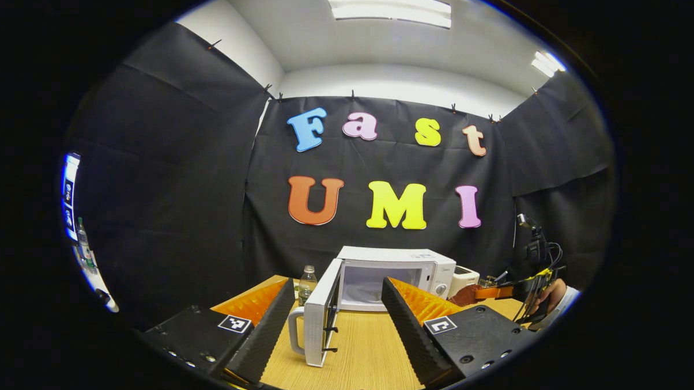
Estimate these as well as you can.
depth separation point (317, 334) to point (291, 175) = 85.6 cm
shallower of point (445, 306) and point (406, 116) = Point (445, 306)
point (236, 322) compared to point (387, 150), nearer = Point (236, 322)
